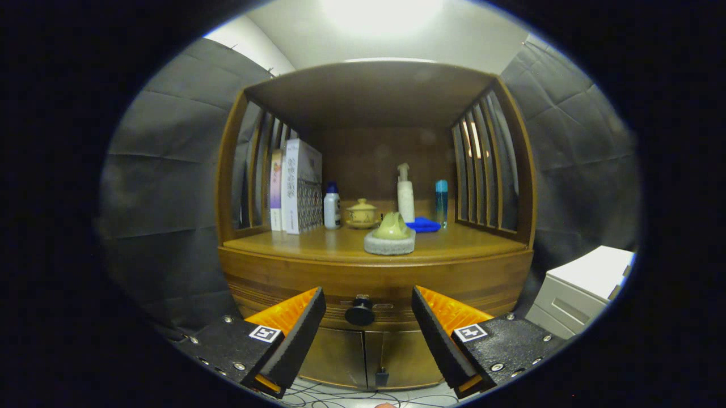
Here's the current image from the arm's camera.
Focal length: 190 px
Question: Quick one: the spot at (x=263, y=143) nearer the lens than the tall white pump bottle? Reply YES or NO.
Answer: YES.

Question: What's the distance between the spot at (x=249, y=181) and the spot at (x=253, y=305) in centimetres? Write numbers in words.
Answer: Thirty centimetres.

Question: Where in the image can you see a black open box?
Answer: Not in this picture.

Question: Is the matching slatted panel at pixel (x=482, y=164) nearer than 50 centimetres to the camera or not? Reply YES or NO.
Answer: YES.

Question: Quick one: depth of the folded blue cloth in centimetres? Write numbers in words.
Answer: Forty-one centimetres.

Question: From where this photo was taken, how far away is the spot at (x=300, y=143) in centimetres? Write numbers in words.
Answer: Thirty-eight centimetres.

